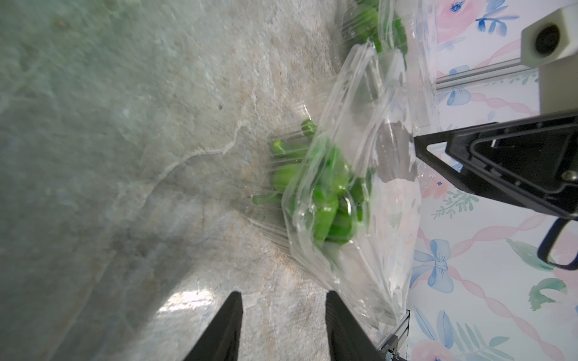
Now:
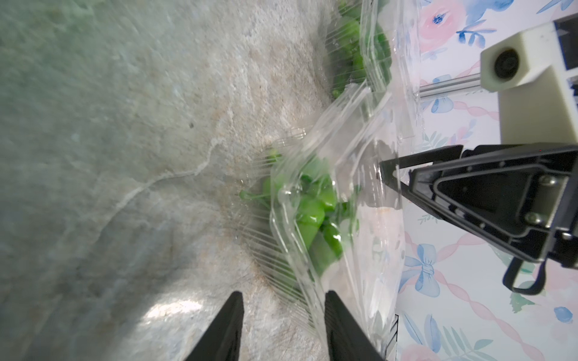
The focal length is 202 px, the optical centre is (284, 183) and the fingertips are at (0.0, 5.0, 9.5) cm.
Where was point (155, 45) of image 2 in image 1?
[189, 31]
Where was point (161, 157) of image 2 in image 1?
[195, 135]
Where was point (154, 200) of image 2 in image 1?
[189, 174]
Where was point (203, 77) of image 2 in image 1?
[231, 62]
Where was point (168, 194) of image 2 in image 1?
[200, 170]
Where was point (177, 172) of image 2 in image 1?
[208, 150]
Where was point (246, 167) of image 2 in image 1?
[268, 149]
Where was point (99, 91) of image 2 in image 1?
[145, 71]
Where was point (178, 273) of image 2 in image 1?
[209, 243]
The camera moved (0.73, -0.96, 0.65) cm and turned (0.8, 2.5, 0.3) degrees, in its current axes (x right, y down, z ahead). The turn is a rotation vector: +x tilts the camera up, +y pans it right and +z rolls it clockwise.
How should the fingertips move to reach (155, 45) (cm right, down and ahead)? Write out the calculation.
Same point in image 1: (189, 31)
Lens distortion: small
Corrected for the turn = (189, 31) rotated by (-0.8, -2.5, -0.3) degrees = (178, 33)
Parallax in x = 178 - 155 = 23 px
Pixels from centre = 178 - 284 = -106 px
Depth = (focal length * move right - pixels from centre * move ahead) / parallax = (202 * 0.73 - (-106) * 0.65) / 23 = (147.46 - (-68.9)) / 23 = 216.36 / 23 = 9.4 cm
Right of the camera: about -6.0 cm
Down from the camera: about -6.0 cm
Offset = (right, down, depth) - fingertips = (-6.0, -6.0, 9.4) - (0.0, 5.0, 9.5) = (-6.0, -11.0, -0.1) cm
Would the fingertips close on that exact spot? no
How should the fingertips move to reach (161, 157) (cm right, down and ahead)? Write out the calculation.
Same point in image 1: (195, 135)
Lens distortion: small
Corrected for the turn = (195, 135) rotated by (-0.8, -2.5, -0.3) degrees = (184, 138)
Parallax in x = 184 - 161 = 23 px
Pixels from centre = 184 - 284 = -100 px
Depth = (focal length * move right - pixels from centre * move ahead) / parallax = (202 * 0.73 - (-100) * 0.65) / 23 = (147.46 - (-65)) / 23 = 212.46 / 23 = 9.2 cm
Right of the camera = (x - centre x) * depth / focal length = (161 - 284) * 9.2 / 202 = -5.6 cm
Down from the camera = (y - centre y) * depth / focal length = (157 - 183) * 9.2 / 202 = -1.2 cm
Offset = (right, down, depth) - fingertips = (-5.6, -1.2, 9.2) - (0.0, 5.0, 9.5) = (-5.6, -6.2, -0.3) cm
Would the fingertips close on that exact spot? no
